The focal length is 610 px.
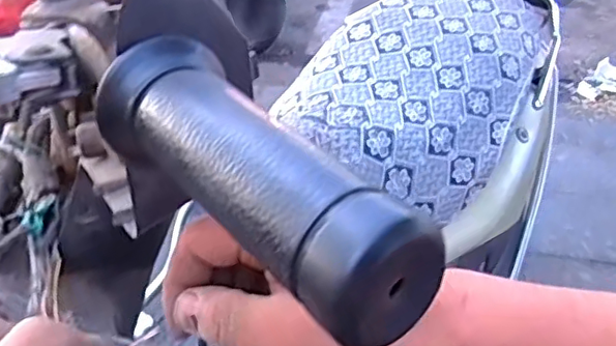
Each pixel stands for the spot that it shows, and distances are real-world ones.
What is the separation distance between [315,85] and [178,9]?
72.4 cm

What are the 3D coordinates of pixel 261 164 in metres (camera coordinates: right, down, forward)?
(-0.012, -0.003, 0.159)

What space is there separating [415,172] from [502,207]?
0.891ft

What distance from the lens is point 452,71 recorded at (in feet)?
3.091

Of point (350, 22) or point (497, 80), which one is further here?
point (350, 22)

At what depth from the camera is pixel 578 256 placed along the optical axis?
1725 mm

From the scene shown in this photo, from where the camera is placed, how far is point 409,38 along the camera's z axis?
98.4 centimetres

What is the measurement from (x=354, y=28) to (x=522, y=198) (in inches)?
16.18

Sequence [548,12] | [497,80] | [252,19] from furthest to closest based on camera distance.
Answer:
[252,19] > [548,12] > [497,80]

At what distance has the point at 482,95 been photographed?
92.0cm

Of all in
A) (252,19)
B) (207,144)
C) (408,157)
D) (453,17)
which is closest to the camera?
(207,144)

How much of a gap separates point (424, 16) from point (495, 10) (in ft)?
0.486

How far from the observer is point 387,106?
0.865 meters

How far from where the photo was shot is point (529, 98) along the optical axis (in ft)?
3.405

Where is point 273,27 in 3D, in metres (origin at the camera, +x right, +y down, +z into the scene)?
(-0.151, -0.669, 2.738)

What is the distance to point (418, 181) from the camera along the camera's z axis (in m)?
0.827

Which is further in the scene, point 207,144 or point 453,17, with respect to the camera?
point 453,17

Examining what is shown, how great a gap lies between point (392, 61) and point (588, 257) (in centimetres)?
110.3

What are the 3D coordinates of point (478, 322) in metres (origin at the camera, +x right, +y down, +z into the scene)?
(0.079, 0.067, 0.283)

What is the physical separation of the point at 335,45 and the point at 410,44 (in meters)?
0.124

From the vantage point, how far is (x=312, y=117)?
32.12 inches

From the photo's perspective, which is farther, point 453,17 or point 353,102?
point 453,17

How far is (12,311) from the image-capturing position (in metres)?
0.343
